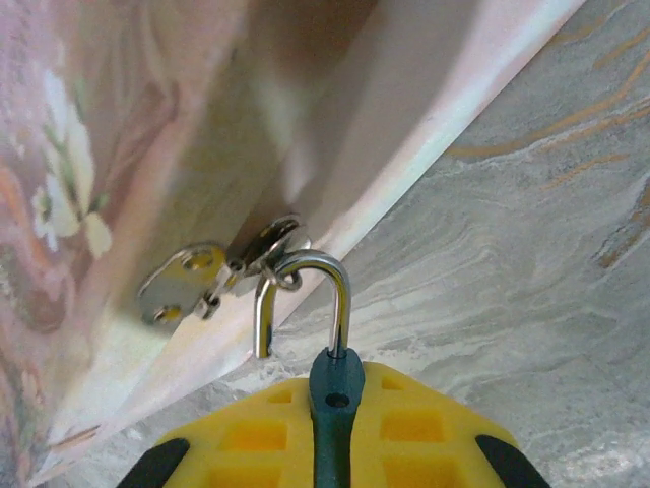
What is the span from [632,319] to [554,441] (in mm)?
40

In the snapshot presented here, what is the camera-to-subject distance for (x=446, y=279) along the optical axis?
11.7 centimetres

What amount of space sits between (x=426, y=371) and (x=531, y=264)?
0.159 ft

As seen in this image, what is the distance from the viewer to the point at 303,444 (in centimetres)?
6.2

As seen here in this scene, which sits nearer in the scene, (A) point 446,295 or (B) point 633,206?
(B) point 633,206

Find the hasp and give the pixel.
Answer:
(188, 280)

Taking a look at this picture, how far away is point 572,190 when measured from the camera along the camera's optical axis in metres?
0.09

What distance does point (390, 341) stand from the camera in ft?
0.44

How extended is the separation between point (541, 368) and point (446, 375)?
1.11 inches

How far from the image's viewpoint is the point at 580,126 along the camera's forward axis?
9.0 centimetres

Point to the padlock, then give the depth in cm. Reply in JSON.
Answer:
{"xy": [336, 387], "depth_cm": 8.1}

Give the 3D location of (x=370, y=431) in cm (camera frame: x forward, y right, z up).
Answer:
(6.6, 0.7, -3.2)

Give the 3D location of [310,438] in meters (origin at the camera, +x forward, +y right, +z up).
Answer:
(0.063, -0.003, -0.031)

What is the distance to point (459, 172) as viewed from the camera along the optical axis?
0.11 meters

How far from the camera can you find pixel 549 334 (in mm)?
102

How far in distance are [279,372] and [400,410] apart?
109mm

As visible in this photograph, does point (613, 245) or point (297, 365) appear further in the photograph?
point (297, 365)

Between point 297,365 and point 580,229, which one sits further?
point 297,365

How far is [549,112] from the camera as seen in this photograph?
9.3 cm
